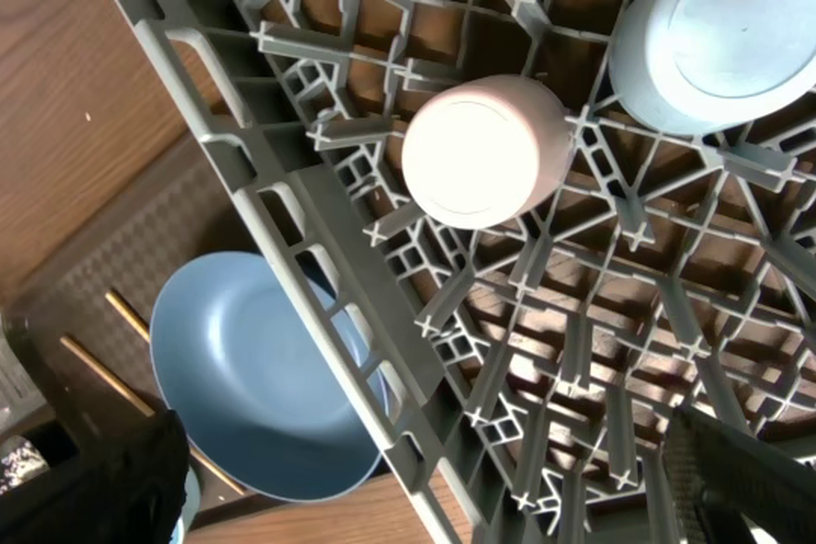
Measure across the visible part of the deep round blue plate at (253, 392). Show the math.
Physical span ~ 19.9 cm
Edges: (180, 271), (315, 499)
Apparent span = sqrt((315 - 180)**2 + (499 - 271)**2) = 265 px
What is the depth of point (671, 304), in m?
0.25
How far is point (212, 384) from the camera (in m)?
0.41
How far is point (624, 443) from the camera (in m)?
0.25
